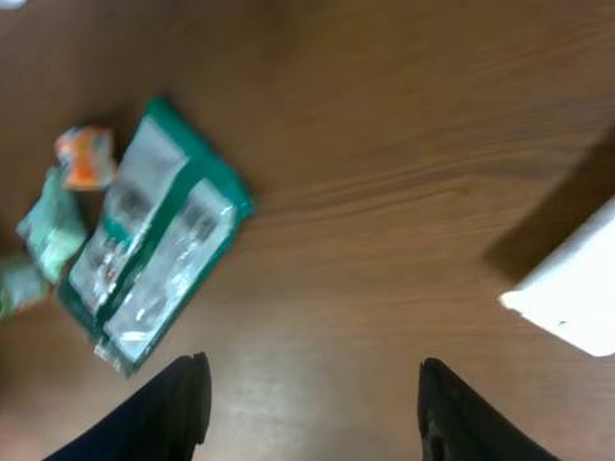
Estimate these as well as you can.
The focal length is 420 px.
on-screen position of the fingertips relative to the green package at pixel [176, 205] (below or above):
below
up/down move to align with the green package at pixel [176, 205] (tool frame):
0.06 m down
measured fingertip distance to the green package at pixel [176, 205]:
0.30 m
